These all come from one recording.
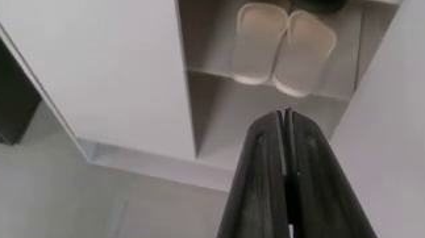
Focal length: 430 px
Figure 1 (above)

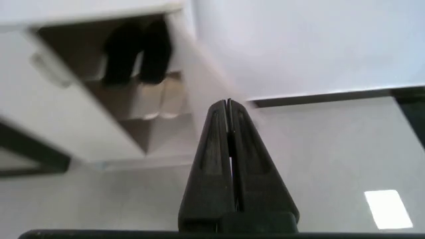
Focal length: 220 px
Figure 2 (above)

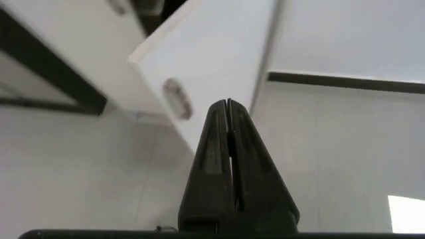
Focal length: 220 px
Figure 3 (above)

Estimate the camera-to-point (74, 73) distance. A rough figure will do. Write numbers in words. eighty-nine centimetres
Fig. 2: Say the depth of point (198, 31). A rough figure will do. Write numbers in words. seventy-one centimetres
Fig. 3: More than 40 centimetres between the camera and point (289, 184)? yep
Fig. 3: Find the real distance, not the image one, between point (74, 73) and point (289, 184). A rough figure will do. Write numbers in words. one hundred two centimetres
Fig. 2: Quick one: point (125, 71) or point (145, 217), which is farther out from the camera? point (145, 217)
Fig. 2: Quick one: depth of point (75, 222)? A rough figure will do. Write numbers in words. one hundred eleven centimetres
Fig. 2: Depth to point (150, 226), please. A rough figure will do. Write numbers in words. one hundred five centimetres
